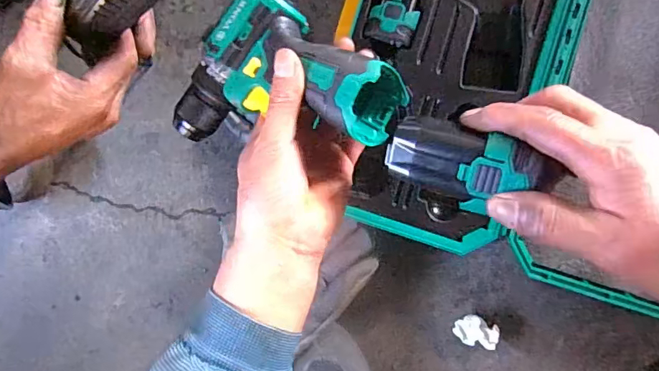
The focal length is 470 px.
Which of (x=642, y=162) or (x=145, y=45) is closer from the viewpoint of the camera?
(x=642, y=162)

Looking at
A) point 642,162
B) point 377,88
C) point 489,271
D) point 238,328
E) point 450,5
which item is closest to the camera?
point 642,162

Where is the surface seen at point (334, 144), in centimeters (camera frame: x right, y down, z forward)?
(0.3, -3.1, 35.8)

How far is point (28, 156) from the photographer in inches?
13.49

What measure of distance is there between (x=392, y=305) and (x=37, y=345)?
0.45 metres

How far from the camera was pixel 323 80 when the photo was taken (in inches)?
12.21

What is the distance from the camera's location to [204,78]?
373mm

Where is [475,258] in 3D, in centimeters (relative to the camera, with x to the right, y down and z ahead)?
(16.4, 8.1, 54.4)

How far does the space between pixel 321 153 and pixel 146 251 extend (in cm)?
33.7

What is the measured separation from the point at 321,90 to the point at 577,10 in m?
0.32

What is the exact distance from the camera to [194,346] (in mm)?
310

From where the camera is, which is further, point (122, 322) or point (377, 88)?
point (122, 322)

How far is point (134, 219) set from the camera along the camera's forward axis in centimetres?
58.7

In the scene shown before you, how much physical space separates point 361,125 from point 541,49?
25.5 centimetres

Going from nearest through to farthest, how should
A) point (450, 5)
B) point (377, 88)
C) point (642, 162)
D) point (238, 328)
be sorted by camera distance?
point (642, 162) < point (238, 328) < point (377, 88) < point (450, 5)

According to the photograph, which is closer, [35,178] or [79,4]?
[79,4]

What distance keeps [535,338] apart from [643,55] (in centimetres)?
32.2

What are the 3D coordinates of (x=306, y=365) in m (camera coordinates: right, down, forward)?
(-0.025, 0.193, 0.522)

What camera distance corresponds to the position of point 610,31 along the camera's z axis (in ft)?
1.59

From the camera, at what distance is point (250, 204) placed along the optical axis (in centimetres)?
31.2

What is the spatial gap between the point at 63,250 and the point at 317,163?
41.9 centimetres

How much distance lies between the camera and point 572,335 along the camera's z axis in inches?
21.36

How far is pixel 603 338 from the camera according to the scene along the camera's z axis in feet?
1.75
